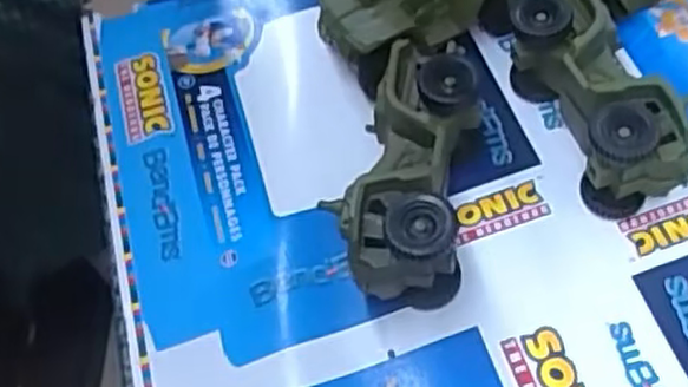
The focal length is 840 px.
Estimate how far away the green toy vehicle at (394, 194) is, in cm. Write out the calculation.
Opposite edges: (408, 39), (373, 298)
Real size ~ 17.9 cm
Apparent size = sqrt((408 - 373)**2 + (298 - 39)**2) = 261 px
Distance from the camera = focal length * real size / apparent size = 840 * 17.9 / 261 = 57.6 cm
